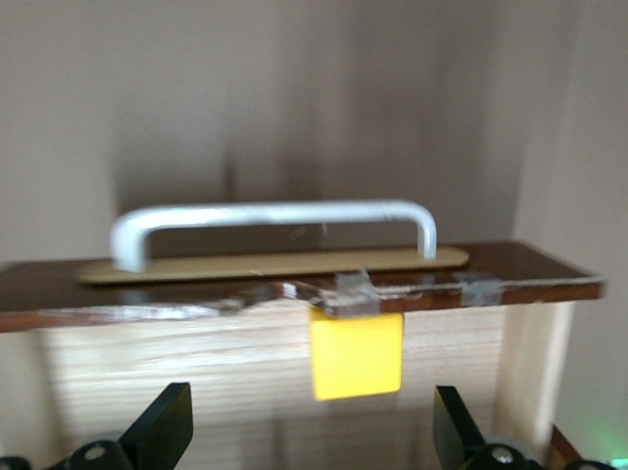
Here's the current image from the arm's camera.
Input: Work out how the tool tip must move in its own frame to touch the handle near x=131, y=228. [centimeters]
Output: 10.4 left / 6.2 up / 6.8 forward
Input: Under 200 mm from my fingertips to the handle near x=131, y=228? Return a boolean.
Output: True
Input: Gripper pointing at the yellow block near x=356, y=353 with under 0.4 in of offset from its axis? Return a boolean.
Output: False
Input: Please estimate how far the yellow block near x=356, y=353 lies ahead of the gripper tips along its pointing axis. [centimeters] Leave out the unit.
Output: 7.2
